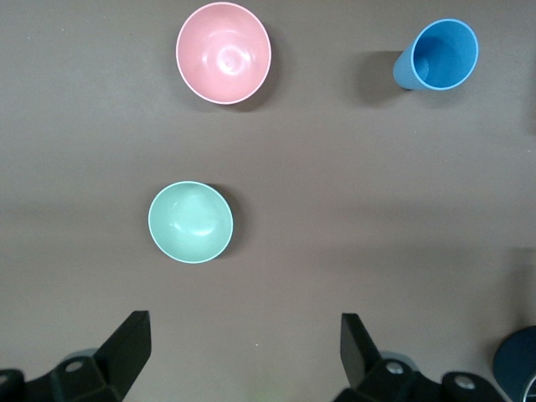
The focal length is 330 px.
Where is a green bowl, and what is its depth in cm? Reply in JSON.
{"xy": [190, 217], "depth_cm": 56.2}
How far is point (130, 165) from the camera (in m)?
0.55
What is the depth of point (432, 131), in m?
0.52
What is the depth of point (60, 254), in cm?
58.7
